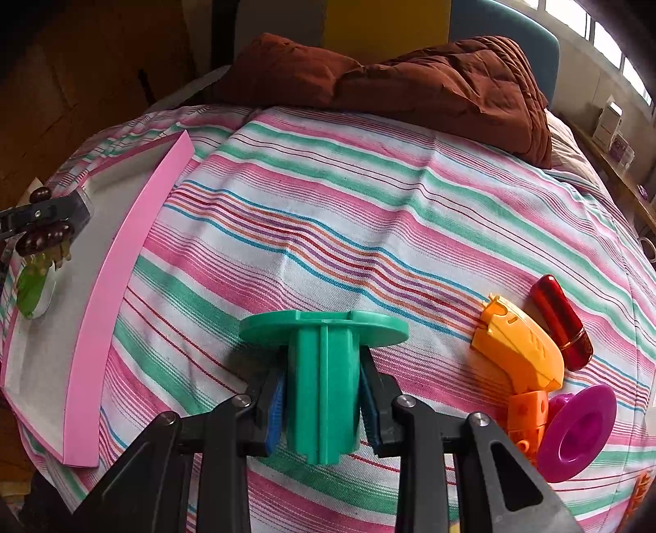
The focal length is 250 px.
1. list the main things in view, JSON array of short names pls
["green plastic piece", "black gripper", "pink-rimmed tray", "striped bedsheet", "brown quilted blanket", "shiny red cylinder", "yellow and orange plastic piece", "purple round piece"]
2. The spot at pixel (493, 298) further away than the spot at pixel (464, 470)? True or false?
true
3. Say the depth of the brown quilted blanket at (410, 82). Tell me briefly.
Looks like 20 centimetres.
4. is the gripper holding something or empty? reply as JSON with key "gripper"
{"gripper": "holding something"}
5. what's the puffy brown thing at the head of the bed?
a quilted blanket or duvet
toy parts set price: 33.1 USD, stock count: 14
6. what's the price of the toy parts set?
33.1 USD
